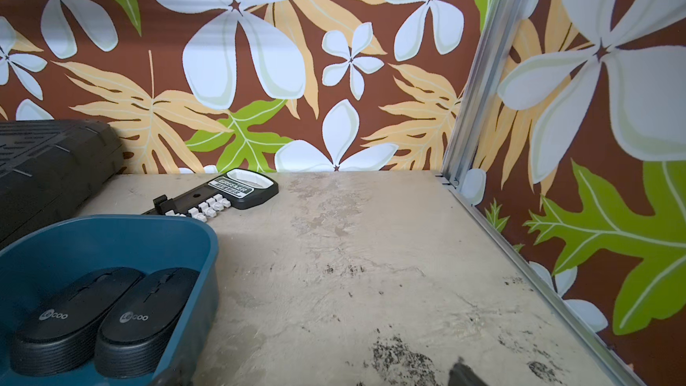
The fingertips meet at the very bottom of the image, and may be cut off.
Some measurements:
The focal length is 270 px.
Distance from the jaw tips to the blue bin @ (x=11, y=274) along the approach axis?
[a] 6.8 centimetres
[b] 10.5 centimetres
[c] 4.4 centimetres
b
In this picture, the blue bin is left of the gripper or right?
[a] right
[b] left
b
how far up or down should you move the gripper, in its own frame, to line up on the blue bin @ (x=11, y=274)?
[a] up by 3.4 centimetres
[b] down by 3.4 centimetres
b
